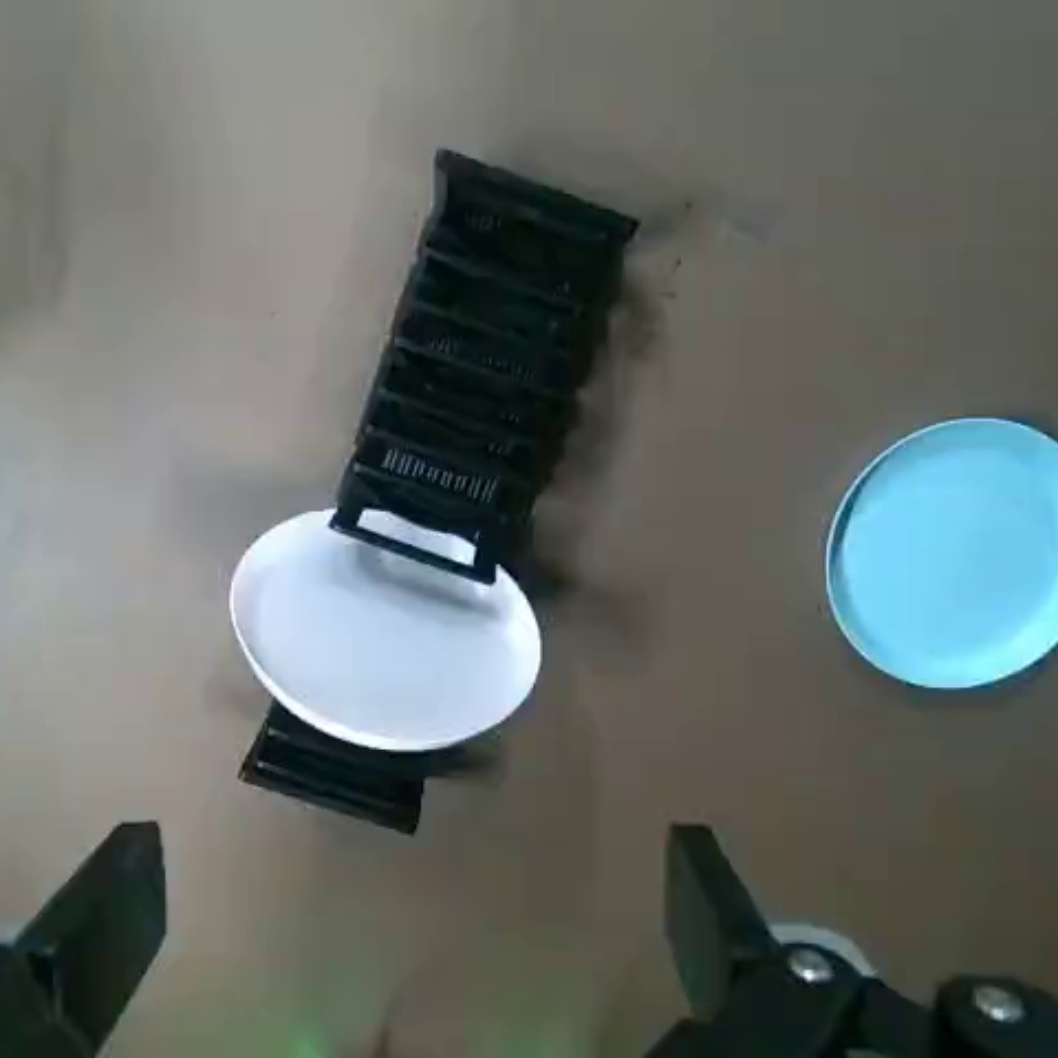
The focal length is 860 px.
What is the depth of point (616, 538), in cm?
58.5
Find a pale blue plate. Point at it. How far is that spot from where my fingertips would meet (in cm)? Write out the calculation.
Where the fingertips would meet: at (421, 831), depth ≈ 15.6 cm
Pale blue plate: at (966, 541), depth ≈ 57.9 cm
Ahead = object depth − fingertip depth = 57.9 − 15.6 = 42.3 cm
Right of the fingertips ≈ 34.9 cm
Down from the fingertips ≈ -4.9 cm
Straight-line distance = √(ahead² + right² + down²) = √(42.3² + 34.9² + (-4.9)²) = 55.1 cm
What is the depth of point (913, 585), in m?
0.58
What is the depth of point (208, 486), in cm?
58.1
